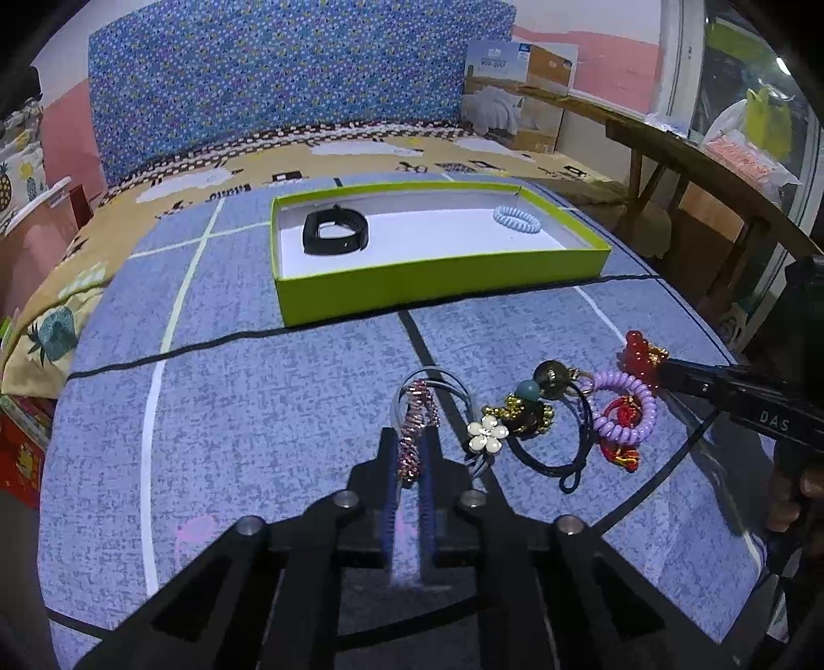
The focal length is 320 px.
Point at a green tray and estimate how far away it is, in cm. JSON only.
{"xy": [438, 289], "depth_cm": 19.8}
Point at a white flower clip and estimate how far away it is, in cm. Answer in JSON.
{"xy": [487, 434], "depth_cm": 12.4}
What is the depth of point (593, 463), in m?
0.133
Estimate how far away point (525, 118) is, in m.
0.973
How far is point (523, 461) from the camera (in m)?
0.132
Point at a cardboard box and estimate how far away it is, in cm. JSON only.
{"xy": [515, 98], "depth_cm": 91.0}
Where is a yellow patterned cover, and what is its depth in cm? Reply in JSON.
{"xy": [361, 160], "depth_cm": 71.1}
